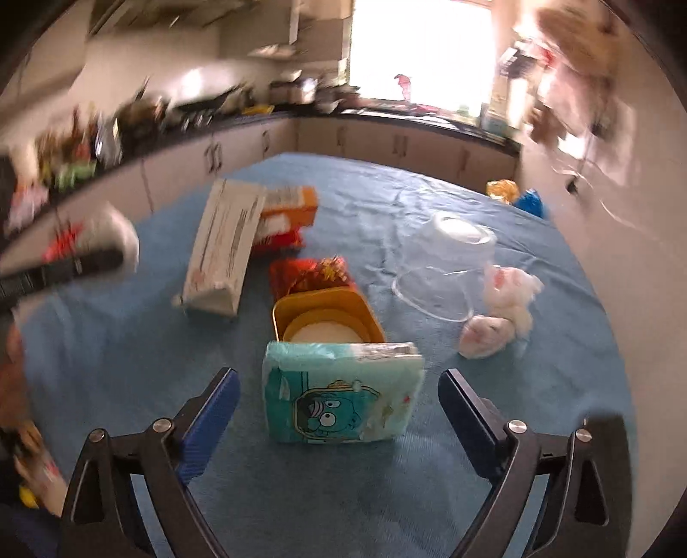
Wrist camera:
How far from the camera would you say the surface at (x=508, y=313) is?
~17.3 cm.

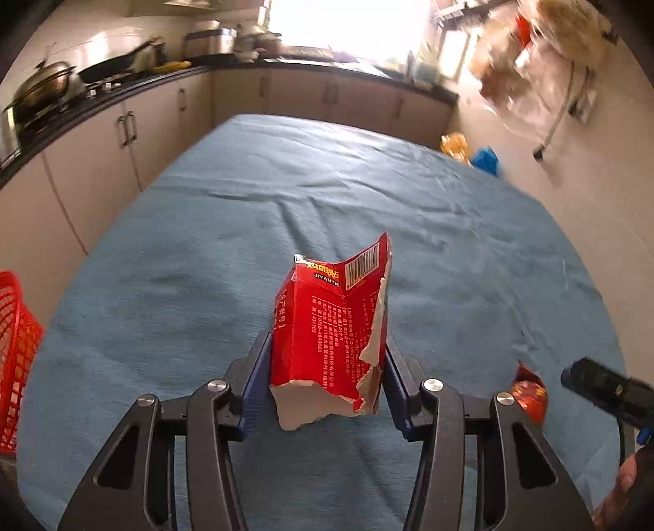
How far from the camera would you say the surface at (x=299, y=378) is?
~8.1 cm.

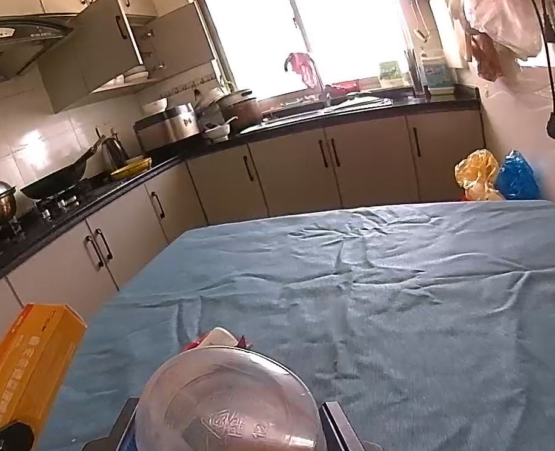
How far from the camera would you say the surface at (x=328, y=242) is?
~53.5 cm.

